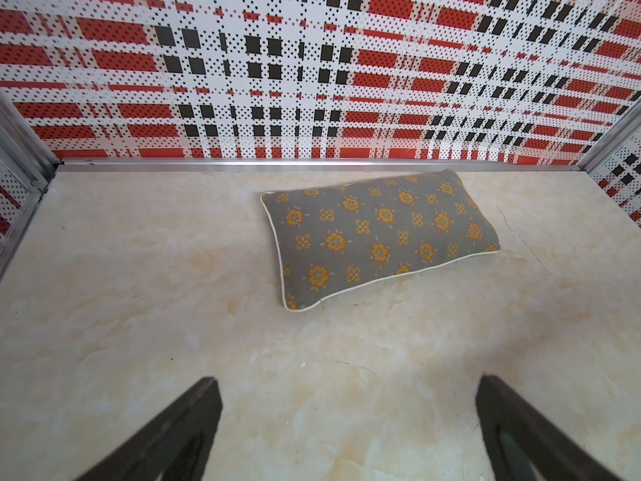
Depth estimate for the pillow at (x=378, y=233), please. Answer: 0.370 meters
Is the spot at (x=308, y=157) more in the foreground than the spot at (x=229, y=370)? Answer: No
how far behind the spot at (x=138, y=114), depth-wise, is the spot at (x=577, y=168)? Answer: 0.236 meters
